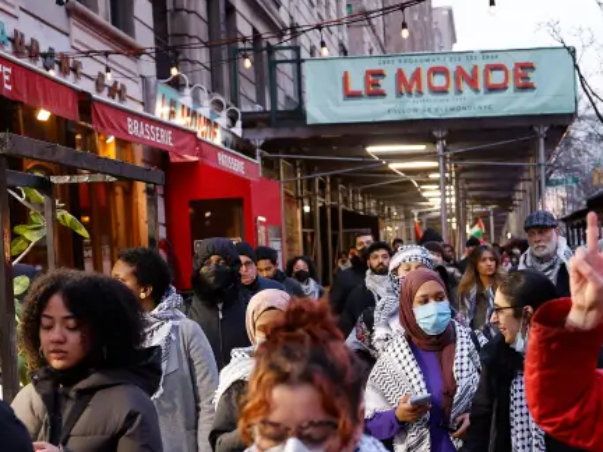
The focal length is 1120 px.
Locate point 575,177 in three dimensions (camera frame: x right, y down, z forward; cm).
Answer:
(1437, -259, 5781)

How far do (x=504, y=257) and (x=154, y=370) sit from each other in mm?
8609

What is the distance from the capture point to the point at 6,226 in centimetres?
537

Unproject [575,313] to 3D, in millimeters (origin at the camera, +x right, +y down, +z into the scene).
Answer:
(628, 198, 2504)

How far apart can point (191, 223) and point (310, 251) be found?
989cm

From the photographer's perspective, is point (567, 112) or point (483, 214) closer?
point (567, 112)

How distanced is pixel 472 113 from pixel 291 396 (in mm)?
18681

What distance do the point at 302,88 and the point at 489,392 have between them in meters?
17.9

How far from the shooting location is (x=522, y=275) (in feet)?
13.7

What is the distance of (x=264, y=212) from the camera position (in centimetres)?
1917

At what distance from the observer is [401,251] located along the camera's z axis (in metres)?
6.28

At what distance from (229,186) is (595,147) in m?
40.8

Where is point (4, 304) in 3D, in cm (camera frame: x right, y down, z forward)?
(-134, 37, 529)

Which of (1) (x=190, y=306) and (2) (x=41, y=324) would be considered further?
(1) (x=190, y=306)

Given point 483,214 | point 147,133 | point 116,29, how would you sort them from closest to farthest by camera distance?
point 147,133 < point 116,29 < point 483,214

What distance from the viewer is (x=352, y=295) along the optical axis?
416 inches

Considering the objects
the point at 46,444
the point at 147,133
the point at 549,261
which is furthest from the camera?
the point at 147,133

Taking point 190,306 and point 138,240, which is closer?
point 190,306

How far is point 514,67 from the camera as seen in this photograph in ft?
66.8

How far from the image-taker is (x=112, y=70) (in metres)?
17.6

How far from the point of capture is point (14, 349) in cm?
534

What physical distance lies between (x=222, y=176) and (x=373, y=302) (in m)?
9.37

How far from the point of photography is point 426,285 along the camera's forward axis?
499 cm
